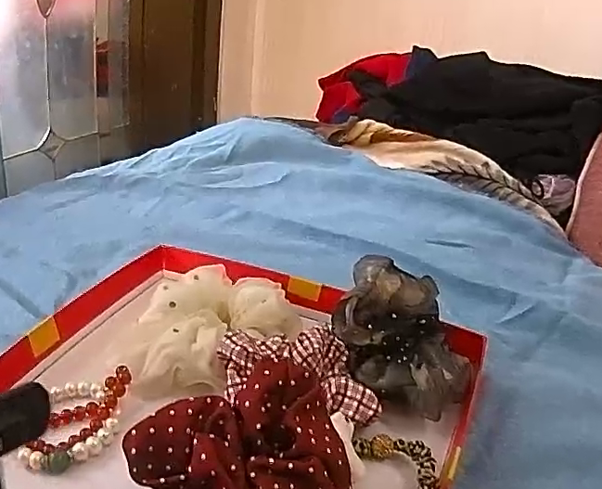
Give me the depth of the point at (324, 124). Give it in centimeters.
Answer:
83 cm.
For this image, determine the depth of the point at (415, 215). Give it in centimeters.
Answer:
63 cm.
Distance of the point at (76, 195) from the lens in centimeters?
Answer:
65 cm.
Not the pixel distance, the real one: how far is the point at (176, 474) from the point at (239, 109) in centimeters?
Answer:
123 cm.
I need the actual distance from the point at (213, 202) to the point at (324, 124), not the on-screen one. Give it in centimeters.
Answer:
27 cm.
Depth reading at the point at (239, 109) in centimeters?
Answer:
136 cm.
Can you tell me which is farther away, the point at (176, 474) or the point at (377, 374)?
Answer:
The point at (377, 374).
Please tell me the depth of the point at (213, 202) as seen from the camera. Give it in centimeters.
Answer:
63 cm.
